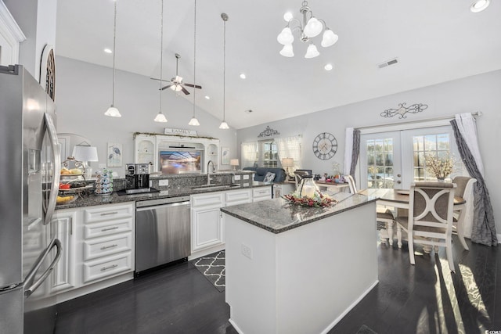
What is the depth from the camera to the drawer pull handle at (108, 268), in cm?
207.0
